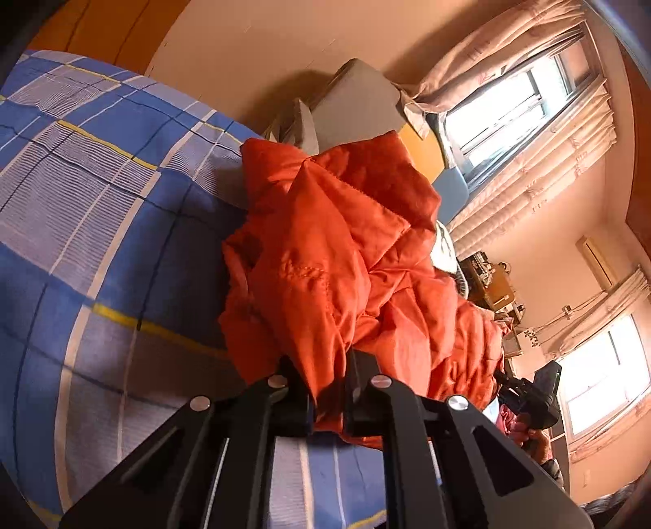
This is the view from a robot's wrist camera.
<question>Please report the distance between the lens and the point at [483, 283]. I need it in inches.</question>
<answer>80.0 in.</answer>
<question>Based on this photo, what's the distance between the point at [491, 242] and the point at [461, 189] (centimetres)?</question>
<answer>75.1 cm.</answer>
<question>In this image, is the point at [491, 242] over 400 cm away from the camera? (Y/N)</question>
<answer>N.</answer>
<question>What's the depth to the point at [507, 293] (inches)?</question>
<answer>81.3 in.</answer>
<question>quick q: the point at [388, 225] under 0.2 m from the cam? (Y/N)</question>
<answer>Y.</answer>
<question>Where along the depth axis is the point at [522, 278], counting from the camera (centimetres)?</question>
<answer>255.1 cm.</answer>
